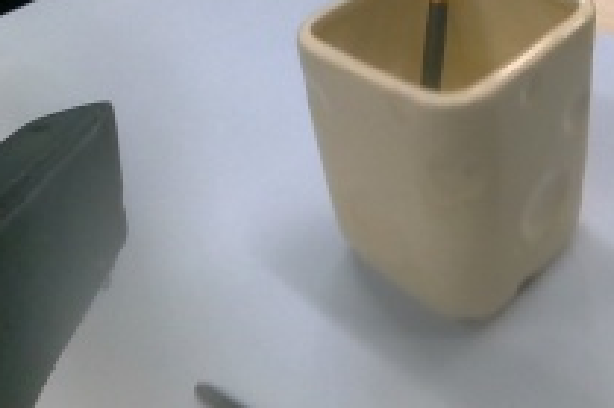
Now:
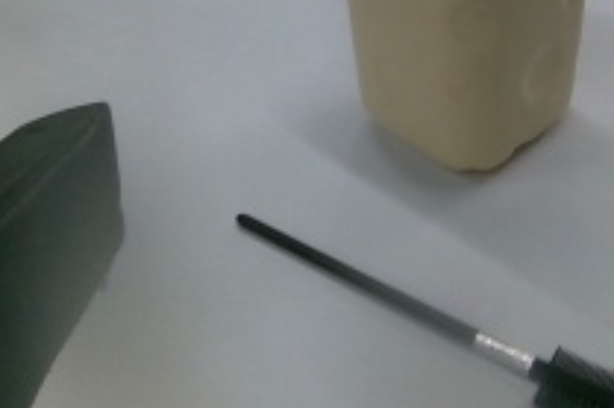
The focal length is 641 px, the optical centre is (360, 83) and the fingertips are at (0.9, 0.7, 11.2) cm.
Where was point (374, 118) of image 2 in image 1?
[354, 249]
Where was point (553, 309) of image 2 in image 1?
out of view
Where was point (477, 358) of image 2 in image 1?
out of view
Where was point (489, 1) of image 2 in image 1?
[476, 146]
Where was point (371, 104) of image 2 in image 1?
[350, 237]
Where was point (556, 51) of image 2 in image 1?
[560, 178]
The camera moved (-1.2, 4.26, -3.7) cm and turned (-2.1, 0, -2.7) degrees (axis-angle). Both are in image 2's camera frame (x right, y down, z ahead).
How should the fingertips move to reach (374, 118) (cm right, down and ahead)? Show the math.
In image 1: (354, 249)
Lens distortion: small
With the camera's turn undone = (354, 249) rotated by (2.1, 0, 2.7) degrees = (347, 224)
Shift in y = 224 - 118 = 106 px
Pixels from centre = 224 - 83 = 141 px
Depth = (focal length * move down - pixels from centre * move ahead) / shift = (641 * 4.26 - 141 * (-3.7)) / 106 = (2730.66 - (-521.7)) / 106 = 3252.36 / 106 = 30.7 cm
Right of the camera = (x - centre x) * depth / focal length = (374 - 360) * 30.7 / 641 = 0.7 cm
Down from the camera = (y - centre y) * depth / focal length = (118 - 83) * 30.7 / 641 = 1.7 cm
From the fingertips = (right, down, depth) - fingertips = (0.7, 1.7, 30.7) - (0.9, 0.7, 11.2) = (-0.2, 1.0, 19.5) cm
Between the fingers? no
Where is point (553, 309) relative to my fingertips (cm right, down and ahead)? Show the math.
In image 1: out of view, so can't triangulate
Estimated depth: about 22.9 cm
Right of the camera: about 7.0 cm
Down from the camera: about 8.2 cm
From the fingertips = (right, down, depth) - fingertips = (7.0, 8.2, 22.9) - (0.9, 0.7, 11.2) = (6.1, 7.5, 11.7) cm
Between the fingers? no
